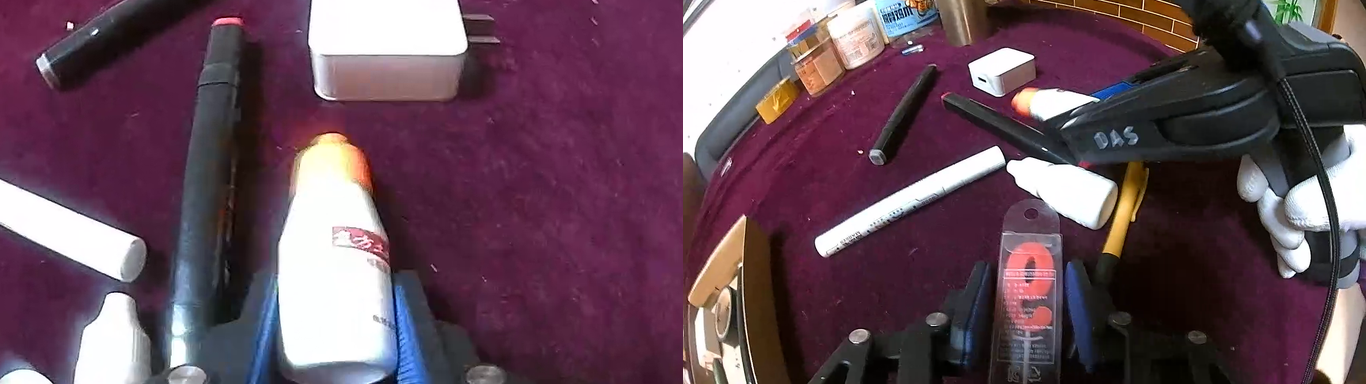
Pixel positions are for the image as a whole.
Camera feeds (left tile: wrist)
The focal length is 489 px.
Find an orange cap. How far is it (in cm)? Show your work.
Pixel: (333, 164)
Endpoints: (297, 161), (367, 163)
Size in the image = √((367 - 297)² + (163 - 161)²) = 70 px
Real size ≈ 2.0 cm
Distance from the camera = focal length · real size / size in the image = 489 · 2.0 / 70 = 14.0 cm
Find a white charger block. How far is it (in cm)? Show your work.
Pixel: (387, 37)
Endpoints: (307, 36), (467, 36)
Size in the image = 467 - 307 = 160 px
Real size ≈ 5.2 cm
Distance from the camera = focal length · real size / size in the image = 489 · 5.2 / 160 = 15.9 cm
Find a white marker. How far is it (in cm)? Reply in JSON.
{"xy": [18, 206], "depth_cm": 13.5}
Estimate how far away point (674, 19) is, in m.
0.184
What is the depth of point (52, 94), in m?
0.180
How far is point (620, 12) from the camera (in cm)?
18.7
